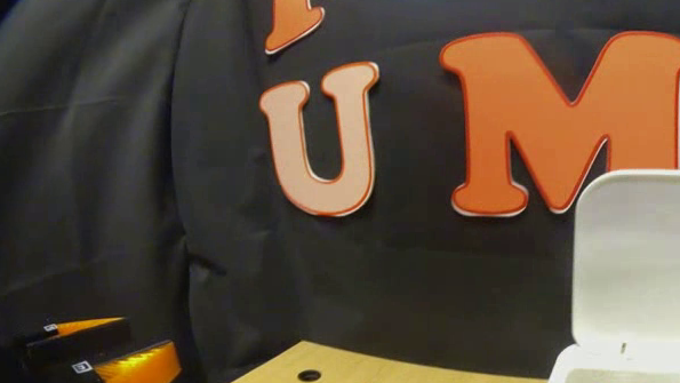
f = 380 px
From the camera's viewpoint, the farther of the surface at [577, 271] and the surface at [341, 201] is the surface at [341, 201].
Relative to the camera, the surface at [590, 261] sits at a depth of 22 cm.
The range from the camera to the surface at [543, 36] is 41 cm.
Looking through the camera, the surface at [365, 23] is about 60 cm away.
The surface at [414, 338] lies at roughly 66 cm from the camera.
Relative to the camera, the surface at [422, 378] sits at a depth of 63 cm.
